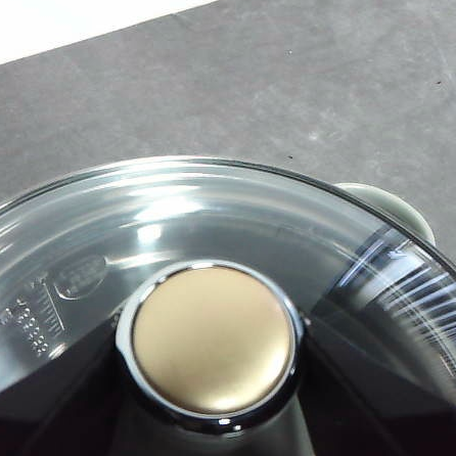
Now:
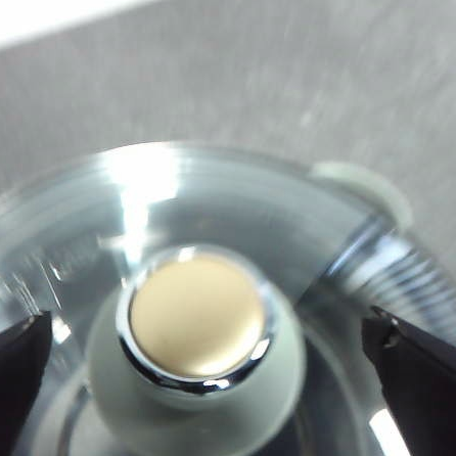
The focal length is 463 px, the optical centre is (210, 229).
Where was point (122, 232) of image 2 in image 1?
[128, 249]
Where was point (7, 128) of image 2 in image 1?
[9, 146]
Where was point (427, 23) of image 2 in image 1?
[433, 42]
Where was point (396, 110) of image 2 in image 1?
[405, 128]
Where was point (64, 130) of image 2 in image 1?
[67, 147]
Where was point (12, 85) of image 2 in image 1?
[15, 103]
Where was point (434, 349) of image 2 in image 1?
on the gripper
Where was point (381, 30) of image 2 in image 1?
[387, 49]
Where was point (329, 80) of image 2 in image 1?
[336, 98]
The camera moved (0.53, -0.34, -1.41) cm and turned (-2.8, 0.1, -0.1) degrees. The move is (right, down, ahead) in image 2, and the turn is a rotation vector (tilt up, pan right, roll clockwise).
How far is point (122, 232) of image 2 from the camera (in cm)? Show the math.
Same point in image 1: (128, 249)
Lens distortion: small
Without the rotation = (128, 249) rotated by (2.8, -0.1, 0.1) degrees = (127, 226)
Disparity in y = 226 - 232 = -6 px, too small to triangulate
Depth by eye ≈ 24.1 cm
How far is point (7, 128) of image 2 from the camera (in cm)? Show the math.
Same point in image 1: (9, 146)
Lens distortion: small
Without the rotation = (9, 146) rotated by (2.8, -0.1, 0.1) degrees = (6, 122)
Disparity in y = 122 - 128 = -6 px, too small to triangulate
Depth by eye ≈ 45.1 cm
